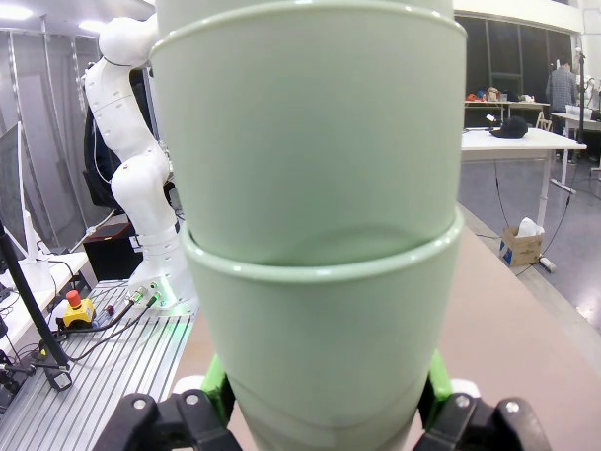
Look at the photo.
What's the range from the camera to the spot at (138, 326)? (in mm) About 815 mm from the camera.
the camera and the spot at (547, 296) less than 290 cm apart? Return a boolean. true
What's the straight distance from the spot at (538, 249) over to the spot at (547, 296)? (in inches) They're about 15.2 in apart.
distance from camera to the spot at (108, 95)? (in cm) Its depth is about 67.5 cm.
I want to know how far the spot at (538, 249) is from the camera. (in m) 2.044 m from the camera.
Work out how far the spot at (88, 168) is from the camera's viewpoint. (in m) I'd estimate 2.550 m.
